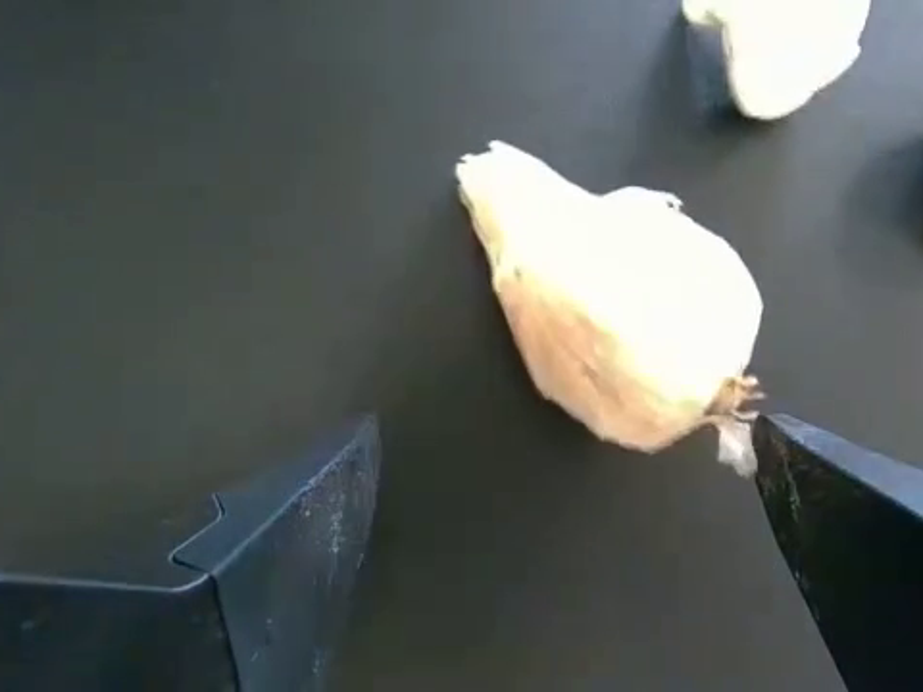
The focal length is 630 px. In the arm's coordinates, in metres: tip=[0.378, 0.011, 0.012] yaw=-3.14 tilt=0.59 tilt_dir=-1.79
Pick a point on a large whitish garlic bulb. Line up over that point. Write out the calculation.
Large whitish garlic bulb: at (623, 306)
Spot straight below the gripper: (584, 453)
Gap right in the picture: about 0.001 m
Gap up in the picture: about 0.021 m
Picture right, in the arm's axes = (cos(yaw), sin(yaw)) = (cos(-3.14), sin(-3.14)) = (-1.000, -0.002)
Picture up, in the arm's axes = (-sin(yaw), cos(yaw)) = (0.002, -1.000)
Move = gap right * picture right + gap up * picture up = 0.001 * (-1.000, -0.002) + 0.021 * (0.002, -1.000) = (-0.001, -0.021) m
New position = tip + move = (0.378, 0.011) + (-0.001, -0.021) = (0.377, -0.010) m
Distance to move = sqrt((-0.001)^2 + (-0.021)^2) = 0.021 m
Lined up to begin with (within 0.02 m)? 0.021 >= 0.02, so no
